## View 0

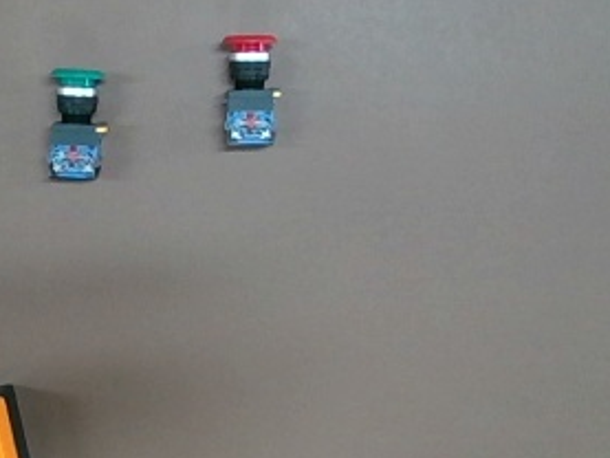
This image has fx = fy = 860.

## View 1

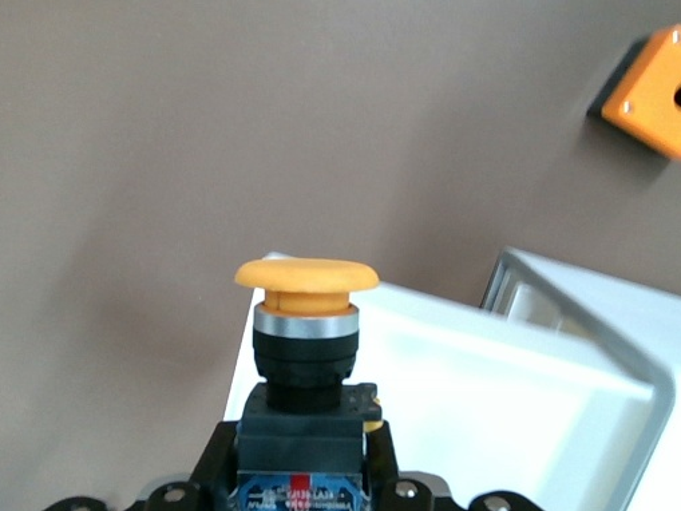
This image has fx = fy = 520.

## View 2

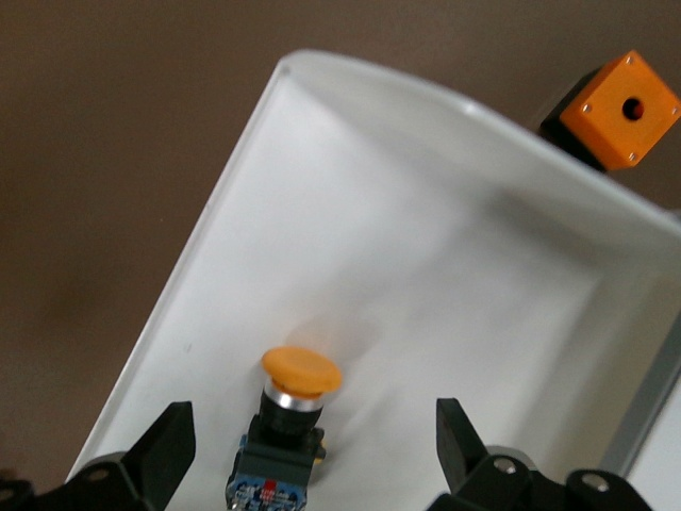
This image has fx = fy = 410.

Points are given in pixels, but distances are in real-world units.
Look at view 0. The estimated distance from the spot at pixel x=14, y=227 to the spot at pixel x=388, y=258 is 28.3 centimeters.
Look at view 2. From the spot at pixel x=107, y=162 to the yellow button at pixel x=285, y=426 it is 32.8 centimeters.
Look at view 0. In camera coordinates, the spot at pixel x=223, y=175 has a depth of 63.3 centimeters.
